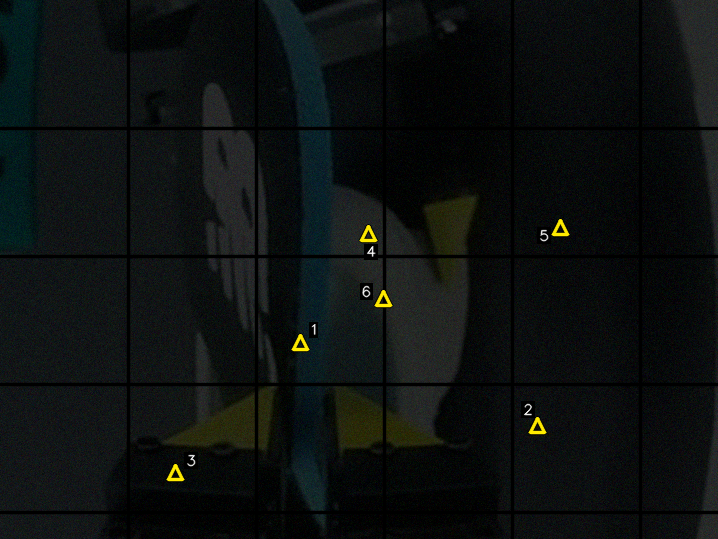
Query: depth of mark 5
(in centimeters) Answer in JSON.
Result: {"answer_cm": 22}
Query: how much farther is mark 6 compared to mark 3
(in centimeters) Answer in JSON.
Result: {"answer_cm": 9}
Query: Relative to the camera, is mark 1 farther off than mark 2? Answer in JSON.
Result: {"answer": false}
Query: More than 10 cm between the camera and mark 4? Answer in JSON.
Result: {"answer": true}
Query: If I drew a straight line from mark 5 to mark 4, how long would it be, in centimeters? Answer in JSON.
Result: {"answer_cm": 9}
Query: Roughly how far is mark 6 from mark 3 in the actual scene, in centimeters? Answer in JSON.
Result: {"answer_cm": 10}
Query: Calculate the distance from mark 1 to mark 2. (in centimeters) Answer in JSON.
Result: {"answer_cm": 17}
